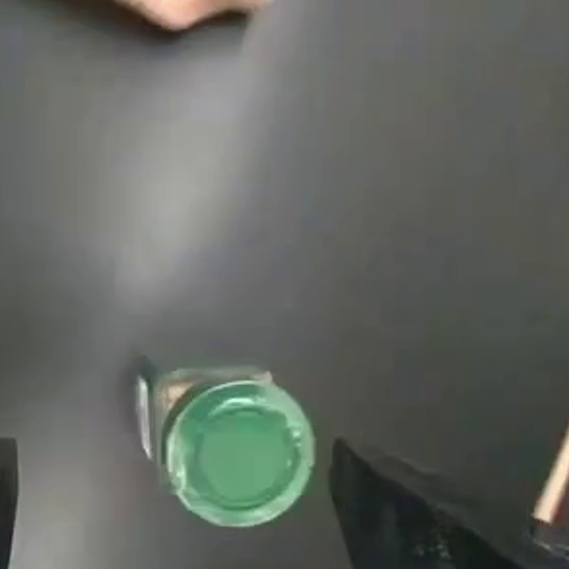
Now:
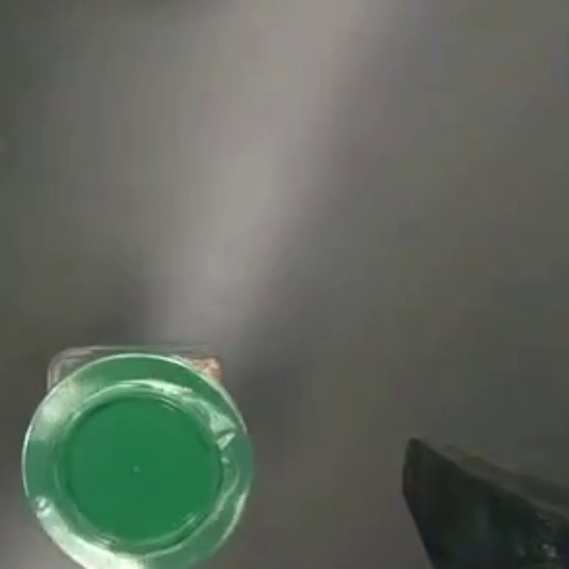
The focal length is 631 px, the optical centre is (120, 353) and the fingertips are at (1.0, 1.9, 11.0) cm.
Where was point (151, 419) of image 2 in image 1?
[250, 426]
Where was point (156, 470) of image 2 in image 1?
[253, 460]
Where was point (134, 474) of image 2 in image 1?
[241, 464]
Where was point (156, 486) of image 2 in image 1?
[253, 470]
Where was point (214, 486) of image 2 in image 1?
[288, 469]
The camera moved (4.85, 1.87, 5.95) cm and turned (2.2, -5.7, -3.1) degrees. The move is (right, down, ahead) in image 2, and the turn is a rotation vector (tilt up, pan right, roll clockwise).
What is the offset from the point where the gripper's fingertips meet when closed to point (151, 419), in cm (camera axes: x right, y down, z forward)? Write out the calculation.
Match in image 1: (250, 426)
Lens distortion: small
With the camera's turn undone = (250, 426) rotated by (-2.2, 5.7, 3.1) degrees = (313, 462)
Parallax in x = 313 - 151 = 162 px
Pixels from centre = 313 - 120 = 193 px
Depth = (focal length × move right - pixels from centre × move ahead) / parallax = (631 × 4.85 - 193 × 5.95) / 162 = (3060.35 - 1148.35) / 162 = 1912 / 162 = 11.8 cm
Right of the camera = (x - centre x) × depth / focal length = (151 - 120) × 11.8 / 631 = 0.6 cm
Down from the camera = (y - centre y) × depth / focal length = (419 - 353) × 11.8 / 631 = 1.2 cm
From the fingertips = (right, down, depth) - fingertips = (0.6, 1.2, 11.8) - (1.0, 1.9, 11.0) = (-0.4, -0.7, 0.8) cm
Would closing now pinch that exact spot? maybe
